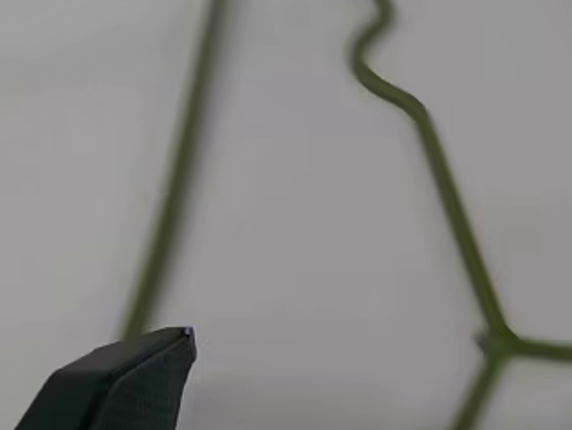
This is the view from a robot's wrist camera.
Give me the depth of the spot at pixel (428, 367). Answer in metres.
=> 0.143 m
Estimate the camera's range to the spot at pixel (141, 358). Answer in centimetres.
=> 8.5 cm
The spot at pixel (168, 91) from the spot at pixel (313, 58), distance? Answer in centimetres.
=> 4.3 cm
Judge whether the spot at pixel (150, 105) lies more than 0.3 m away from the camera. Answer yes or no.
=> no
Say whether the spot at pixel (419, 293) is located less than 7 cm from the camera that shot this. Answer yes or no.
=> no
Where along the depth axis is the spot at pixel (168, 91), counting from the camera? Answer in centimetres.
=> 19.5 cm
